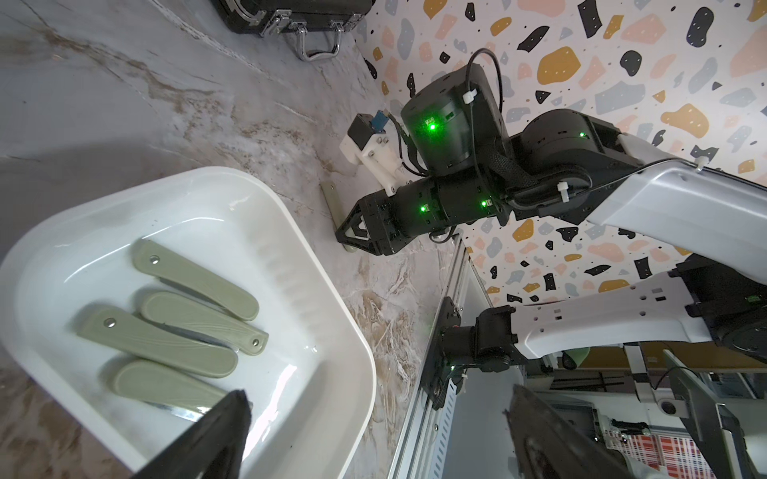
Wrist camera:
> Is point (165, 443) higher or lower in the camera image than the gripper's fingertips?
lower
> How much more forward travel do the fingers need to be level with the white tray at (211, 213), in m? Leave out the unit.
0.165
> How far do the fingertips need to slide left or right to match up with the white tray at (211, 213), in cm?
14.9 to the left
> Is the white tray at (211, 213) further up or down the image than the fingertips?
up
